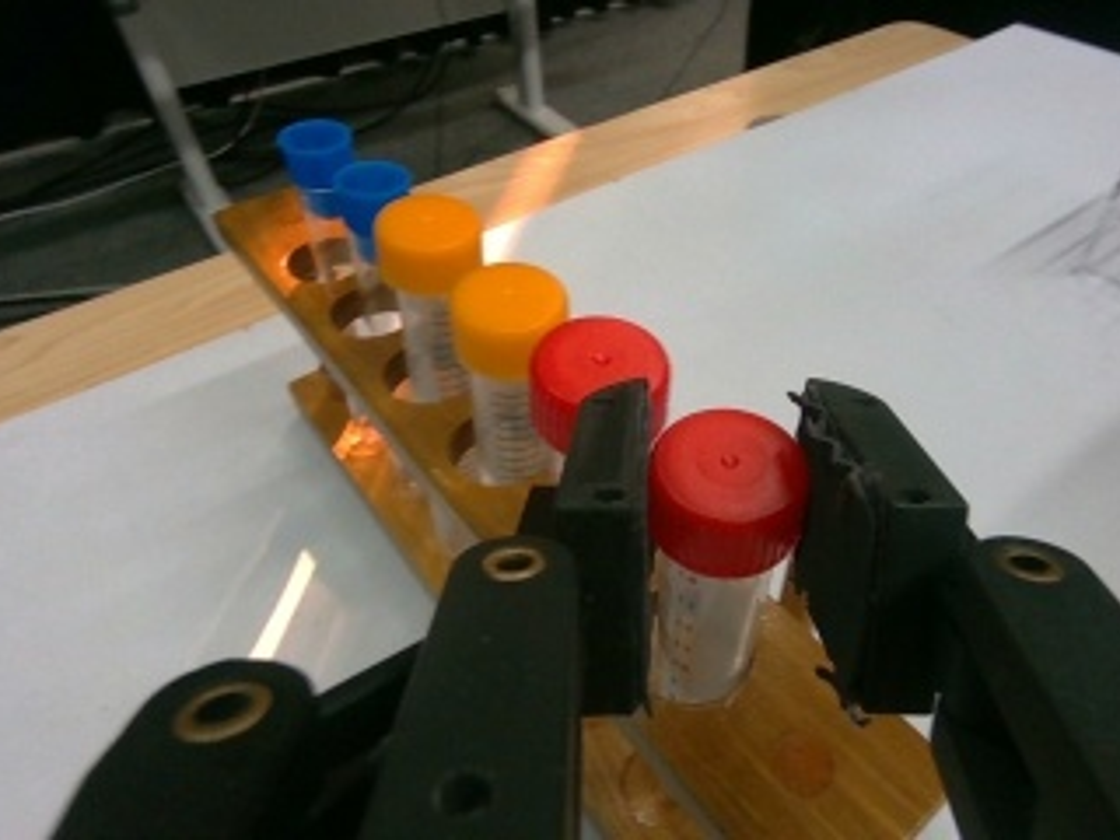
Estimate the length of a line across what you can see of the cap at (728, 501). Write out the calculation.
Real size ≈ 2.0 cm
Endpoints: (728, 411), (728, 575)
Size in the image = 575 - 411 = 164 px
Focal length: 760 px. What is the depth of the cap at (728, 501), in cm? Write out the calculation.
Depth = focal length × real size / size in the image = 760 × 2.0 / 164 = 9.3 cm
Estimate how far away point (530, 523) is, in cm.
8.5
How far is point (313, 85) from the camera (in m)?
1.93
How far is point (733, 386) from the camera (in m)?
0.30
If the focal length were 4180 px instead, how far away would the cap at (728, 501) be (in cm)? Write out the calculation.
Depth = focal length × real size / size in the image = 4180 × 2.0 / 164 = 51.0 cm
